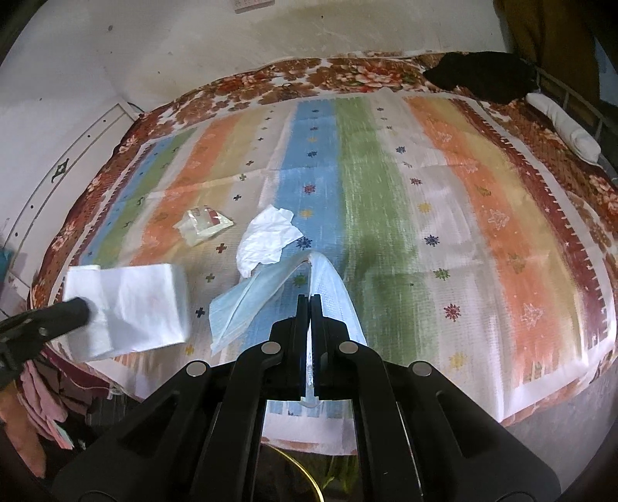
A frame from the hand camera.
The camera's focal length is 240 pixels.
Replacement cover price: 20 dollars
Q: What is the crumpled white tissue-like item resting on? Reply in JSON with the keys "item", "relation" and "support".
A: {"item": "crumpled white tissue-like item", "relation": "on", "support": "striped cloth"}
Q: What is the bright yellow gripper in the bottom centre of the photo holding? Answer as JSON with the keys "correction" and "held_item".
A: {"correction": "the gripper is black, not bright yellow", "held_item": "a pale blue piece of thin material"}
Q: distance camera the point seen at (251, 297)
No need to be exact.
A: Roughly 146 mm from the viewpoint.
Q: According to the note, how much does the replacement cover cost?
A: 20 dollars
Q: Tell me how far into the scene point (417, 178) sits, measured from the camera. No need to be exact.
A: Approximately 386 mm.
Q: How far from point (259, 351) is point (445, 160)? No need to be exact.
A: My estimate is 489 mm.
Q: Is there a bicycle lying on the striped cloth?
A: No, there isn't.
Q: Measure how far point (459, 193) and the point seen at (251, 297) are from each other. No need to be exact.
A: Roughly 384 mm.
